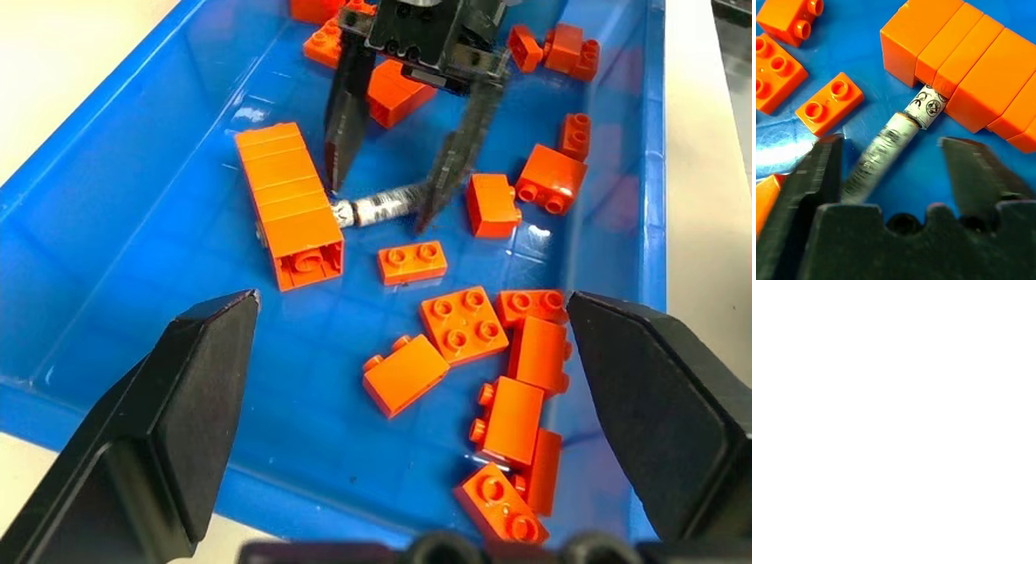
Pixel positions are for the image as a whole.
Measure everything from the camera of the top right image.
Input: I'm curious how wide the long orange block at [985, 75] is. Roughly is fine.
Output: 20 mm
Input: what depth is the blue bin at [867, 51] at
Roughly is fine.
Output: 129 mm
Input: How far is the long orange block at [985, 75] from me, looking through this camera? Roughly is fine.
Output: 90 mm
